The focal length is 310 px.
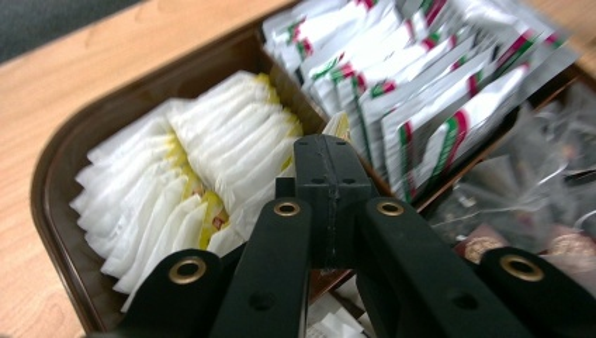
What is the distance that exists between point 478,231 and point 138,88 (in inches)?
6.90

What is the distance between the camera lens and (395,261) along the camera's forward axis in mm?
61

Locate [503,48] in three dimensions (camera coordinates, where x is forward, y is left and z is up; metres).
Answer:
(0.160, -0.110, 0.063)

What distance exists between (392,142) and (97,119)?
0.469 feet

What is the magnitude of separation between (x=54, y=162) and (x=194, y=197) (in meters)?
0.061

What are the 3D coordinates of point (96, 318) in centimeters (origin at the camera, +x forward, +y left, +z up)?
(11.4, 7.6, -5.7)

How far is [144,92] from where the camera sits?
0.150 m

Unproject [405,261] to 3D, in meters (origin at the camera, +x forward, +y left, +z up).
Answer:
(0.060, -0.022, -0.018)

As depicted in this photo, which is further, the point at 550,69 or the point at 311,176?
the point at 550,69

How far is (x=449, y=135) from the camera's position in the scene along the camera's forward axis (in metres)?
0.136

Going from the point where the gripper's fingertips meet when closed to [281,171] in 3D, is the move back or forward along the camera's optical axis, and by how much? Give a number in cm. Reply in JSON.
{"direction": "forward", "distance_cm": 4.6}

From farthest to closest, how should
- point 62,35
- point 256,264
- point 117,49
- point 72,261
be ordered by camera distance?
point 62,35 > point 117,49 > point 72,261 > point 256,264

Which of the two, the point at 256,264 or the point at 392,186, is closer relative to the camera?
the point at 256,264

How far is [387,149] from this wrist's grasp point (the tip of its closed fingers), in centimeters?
5.5

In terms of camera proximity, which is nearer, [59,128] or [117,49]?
[59,128]

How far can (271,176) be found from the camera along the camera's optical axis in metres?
0.156

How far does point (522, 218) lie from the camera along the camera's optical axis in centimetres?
13.3

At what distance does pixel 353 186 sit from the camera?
8.7 centimetres

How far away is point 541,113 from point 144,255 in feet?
0.701

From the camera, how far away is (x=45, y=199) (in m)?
0.123

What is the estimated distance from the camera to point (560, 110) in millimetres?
159

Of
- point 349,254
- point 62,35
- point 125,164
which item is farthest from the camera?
point 62,35

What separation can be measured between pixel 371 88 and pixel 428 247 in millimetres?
104

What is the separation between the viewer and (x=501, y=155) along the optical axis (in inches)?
5.76

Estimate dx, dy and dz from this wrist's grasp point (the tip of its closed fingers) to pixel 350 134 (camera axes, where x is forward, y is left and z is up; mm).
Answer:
(48, -18, 24)

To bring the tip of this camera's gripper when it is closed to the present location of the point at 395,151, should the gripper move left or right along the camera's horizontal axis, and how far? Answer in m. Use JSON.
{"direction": "right", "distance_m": 0.040}

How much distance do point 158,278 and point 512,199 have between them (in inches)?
5.86
